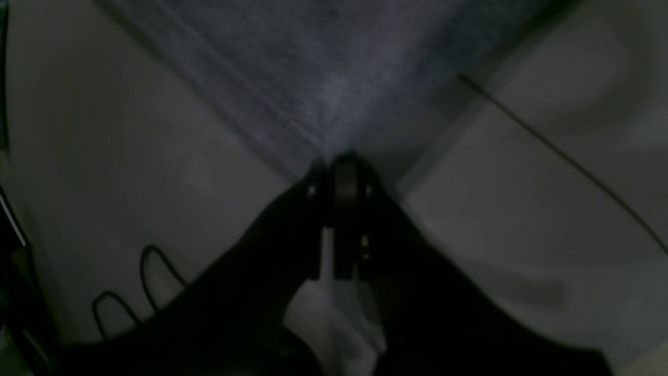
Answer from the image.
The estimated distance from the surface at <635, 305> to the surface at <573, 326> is 20 mm.
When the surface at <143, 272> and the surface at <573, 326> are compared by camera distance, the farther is the surface at <143, 272>.
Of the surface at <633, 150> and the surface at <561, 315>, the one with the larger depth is the surface at <561, 315>.
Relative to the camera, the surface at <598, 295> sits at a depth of 92 mm.
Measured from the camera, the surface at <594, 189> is 83 mm away.
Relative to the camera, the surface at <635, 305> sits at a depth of 87 mm.
